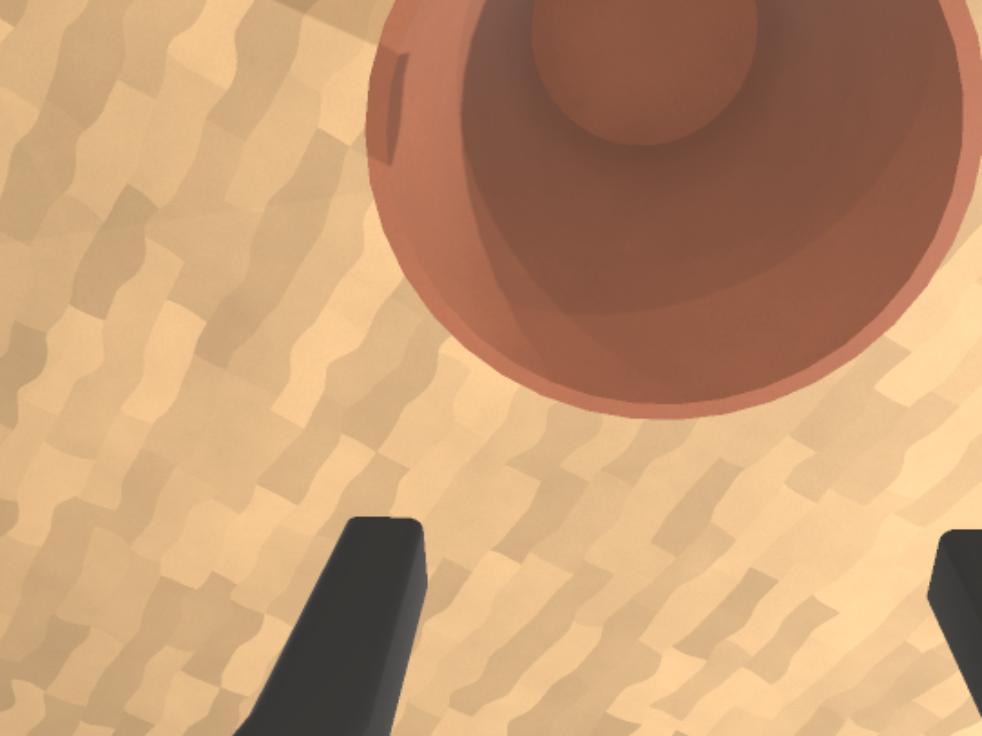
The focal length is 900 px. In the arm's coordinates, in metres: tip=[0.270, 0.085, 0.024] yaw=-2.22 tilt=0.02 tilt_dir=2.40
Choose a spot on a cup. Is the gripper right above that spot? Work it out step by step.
Cup: pixel (674, 129)
Where the gripper would land: (648, 275)
Error right in the image ≈ 0.009 m
Error up in the image ≈ 0.012 m
Image right, in the arm's axes = (cos(yaw), sin(yaw)) = (cos(-2.22), sin(-2.22)) = (-0.605, -0.797)
Image up, in the arm's axes = (-sin(yaw), cos(yaw)) = (0.797, -0.605)
Move = error right × image right + error up × image up = 0.009 × (-0.605, -0.797) + 0.012 × (0.797, -0.605) = (0.004, -0.014) m
New position = tip + move = (0.270, 0.085) + (0.004, -0.014) = (0.274, 0.071) m
Distance to move = √(0.004² + (-0.014)²) = 0.015 m
Lined up (within 0.02 m)? 0.015 < 0.02, so yes
